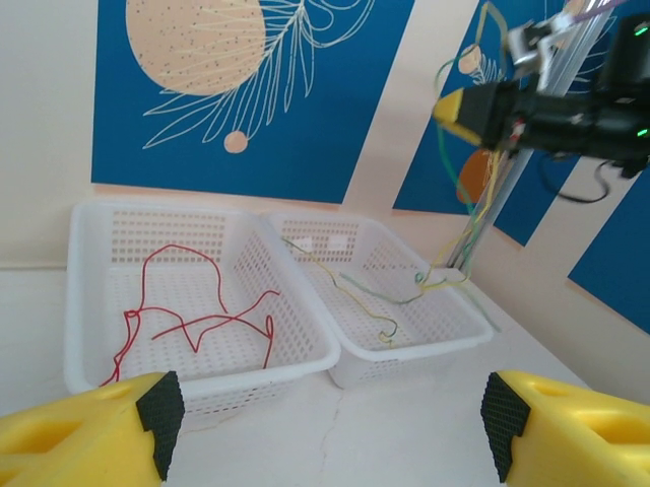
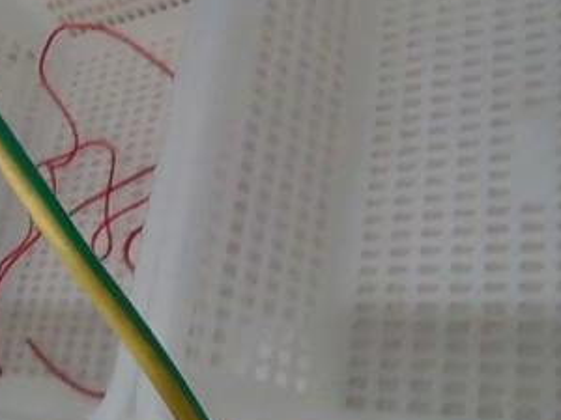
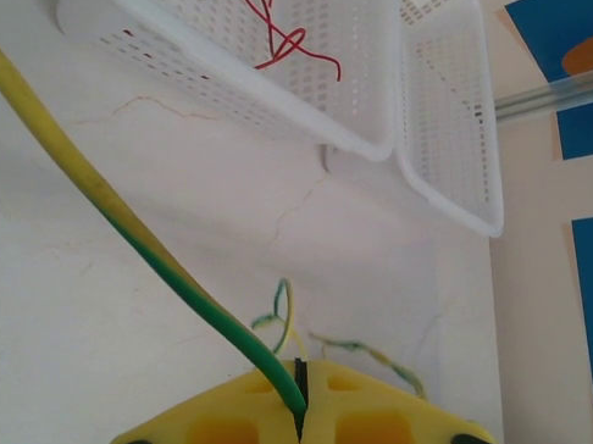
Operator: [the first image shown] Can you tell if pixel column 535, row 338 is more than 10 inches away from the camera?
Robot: yes
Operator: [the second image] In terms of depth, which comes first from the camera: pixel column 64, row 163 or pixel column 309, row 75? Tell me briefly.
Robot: It looks like pixel column 309, row 75 is nearer.
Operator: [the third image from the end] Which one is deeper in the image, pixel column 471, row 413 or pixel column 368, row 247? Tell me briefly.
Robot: I think pixel column 368, row 247.
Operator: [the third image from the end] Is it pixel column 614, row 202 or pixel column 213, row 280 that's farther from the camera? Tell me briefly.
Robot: The more distant is pixel column 614, row 202.
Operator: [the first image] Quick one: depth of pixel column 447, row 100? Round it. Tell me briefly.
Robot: 17 inches, roughly.
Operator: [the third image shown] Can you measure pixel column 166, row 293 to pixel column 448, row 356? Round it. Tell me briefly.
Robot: The distance is about 18 inches.
